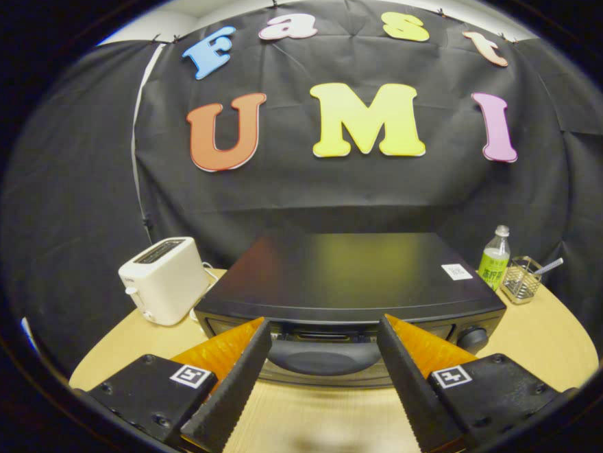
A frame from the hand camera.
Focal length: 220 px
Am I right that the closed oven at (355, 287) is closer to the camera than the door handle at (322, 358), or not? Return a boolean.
false
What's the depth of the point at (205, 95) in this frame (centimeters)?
Depth: 65 centimeters.
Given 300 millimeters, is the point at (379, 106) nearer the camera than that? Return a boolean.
false
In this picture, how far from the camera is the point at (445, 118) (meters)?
Its depth is about 0.53 meters.
